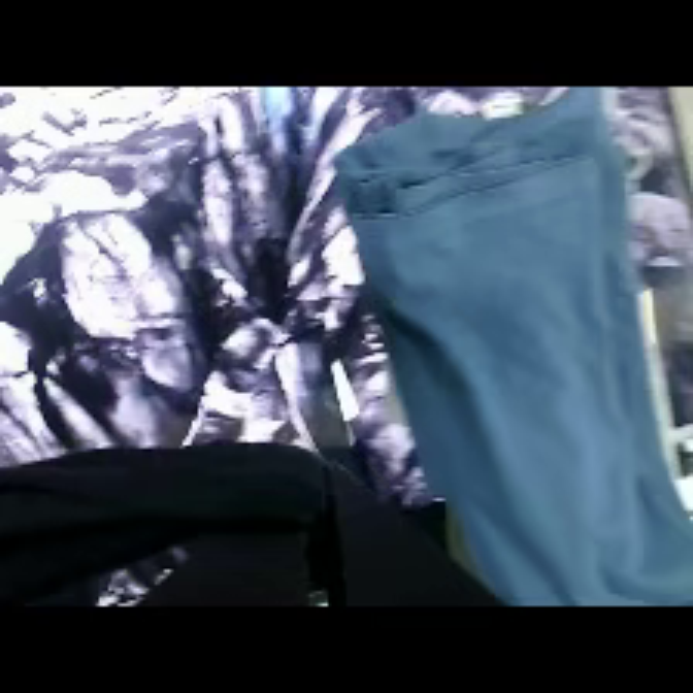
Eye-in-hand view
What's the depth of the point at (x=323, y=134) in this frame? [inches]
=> 19.9
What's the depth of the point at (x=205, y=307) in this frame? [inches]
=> 18.7
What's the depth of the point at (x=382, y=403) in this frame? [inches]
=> 20.0
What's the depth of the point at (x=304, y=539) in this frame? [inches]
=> 5.2
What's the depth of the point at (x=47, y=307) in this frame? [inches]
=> 17.6
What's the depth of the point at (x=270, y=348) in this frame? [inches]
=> 19.2
